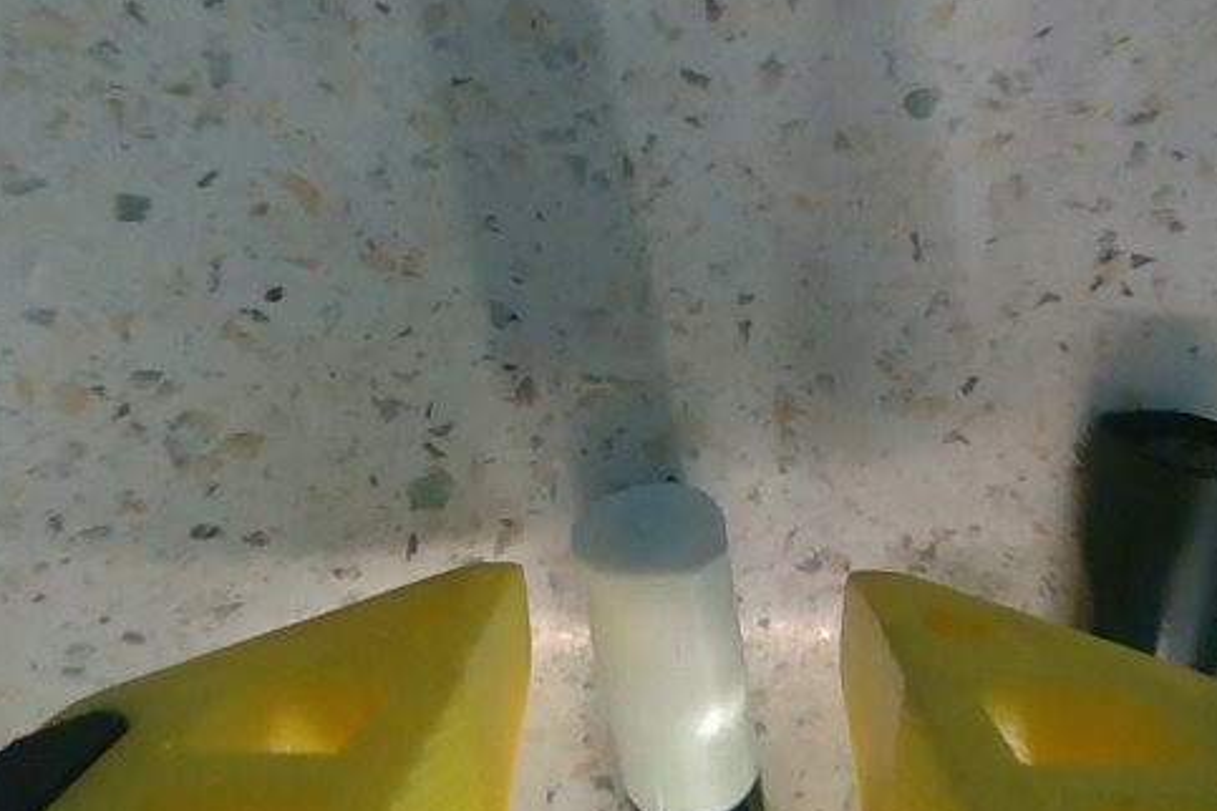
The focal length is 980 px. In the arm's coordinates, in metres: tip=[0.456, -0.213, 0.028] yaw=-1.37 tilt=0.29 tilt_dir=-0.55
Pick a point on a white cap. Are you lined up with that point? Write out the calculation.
White cap: pixel (666, 625)
Going straight down, the gripper lands at: (683, 620)
Gap right in the image ≈ -0.002 m
Gap up in the image ≈ 0.000 m
Image right, in the arm's axes = (cos(yaw), sin(yaw)) = (cos(-1.37), sin(-1.37)) = (0.199, -0.980)
Image up, in the arm's axes = (-sin(yaw), cos(yaw)) = (0.980, 0.199)
Move = gap right * image right + gap up * image up = -0.002 * (0.199, -0.980) + 0.000 * (0.980, 0.199) = (0.000, 0.002) m
New position = tip + move = (0.456, -0.213) + (0.000, 0.002) = (0.456, -0.211) m
Length of the move = sqrt(0.000^2 + 0.002^2) = 0.002 m
Lined up (within 0.02 m)? 0.002 < 0.02, so yes
